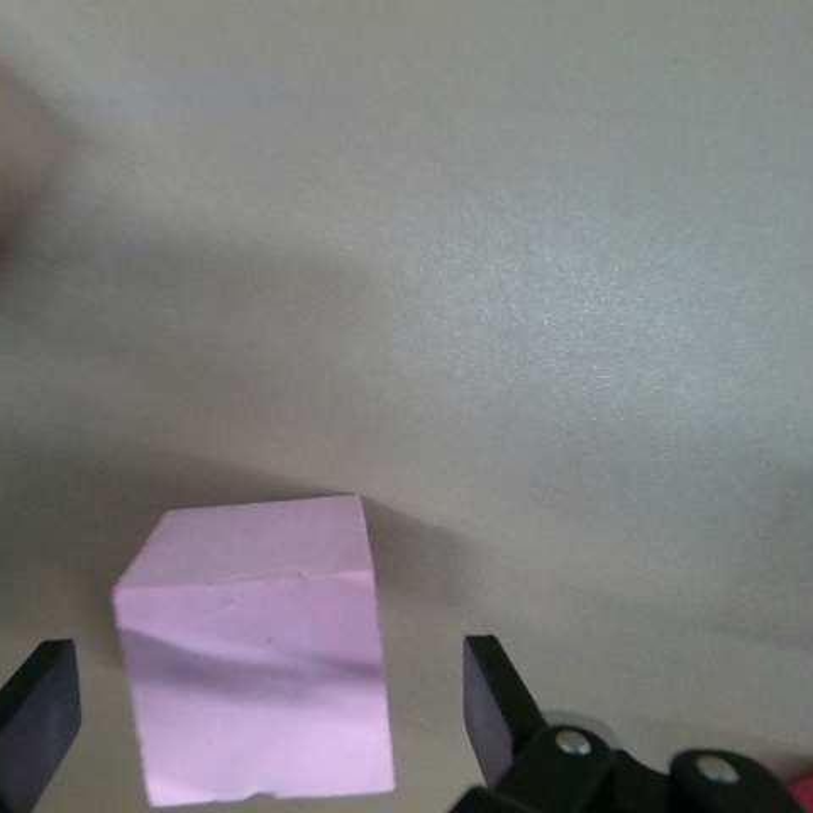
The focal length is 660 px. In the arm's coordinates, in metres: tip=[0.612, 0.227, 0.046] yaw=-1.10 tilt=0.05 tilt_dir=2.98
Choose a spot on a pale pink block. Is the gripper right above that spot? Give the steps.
Pale pink block: at (256, 666)
Spot straight below the gripper: (272, 647)
Error right in the image ≈ -0.003 m
Error up in the image ≈ -0.001 m
Image right, in the arm's axes = (cos(yaw), sin(yaw)) = (cos(-1.10), sin(-1.10)) = (0.454, -0.891)
Image up, in the arm's axes = (-sin(yaw), cos(yaw)) = (0.891, 0.454)
Move = error right × image right + error up × image up = -0.003 × (0.454, -0.891) + (-0.001) × (0.891, 0.454) = (-0.002, 0.002) m
New position = tip + move = (0.612, 0.227) + (-0.002, 0.002) = (0.610, 0.229) m
Distance to move = √((-0.002)² + 0.002²) = 0.003 m
Lined up (within 0.02 m)? 0.003 < 0.02, so yes
